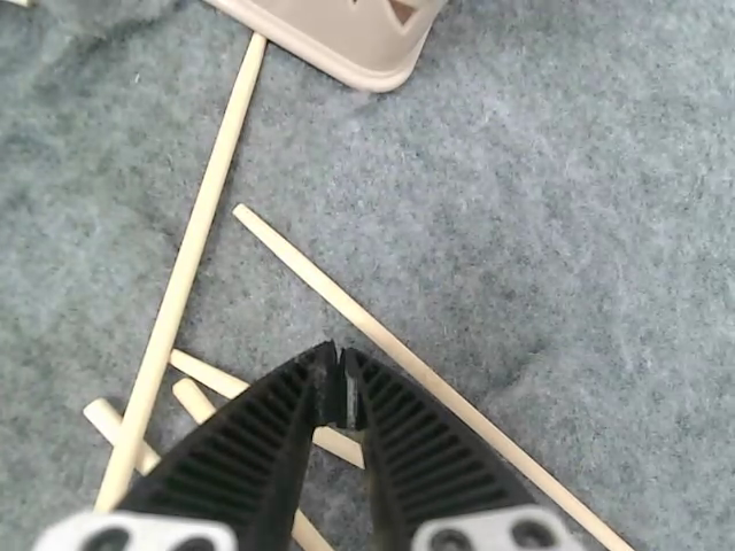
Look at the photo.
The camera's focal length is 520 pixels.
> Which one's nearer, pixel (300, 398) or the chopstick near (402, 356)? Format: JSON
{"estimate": "pixel (300, 398)"}
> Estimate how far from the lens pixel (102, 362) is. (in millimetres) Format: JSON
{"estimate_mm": 134}
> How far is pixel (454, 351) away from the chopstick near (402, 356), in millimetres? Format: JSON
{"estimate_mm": 20}
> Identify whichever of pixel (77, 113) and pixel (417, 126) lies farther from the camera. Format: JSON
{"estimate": "pixel (417, 126)"}
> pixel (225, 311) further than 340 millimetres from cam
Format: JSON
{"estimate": false}
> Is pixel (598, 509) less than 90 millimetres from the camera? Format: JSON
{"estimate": false}
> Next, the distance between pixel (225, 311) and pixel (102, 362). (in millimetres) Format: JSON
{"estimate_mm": 33}
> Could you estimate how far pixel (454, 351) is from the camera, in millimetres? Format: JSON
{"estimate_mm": 172}
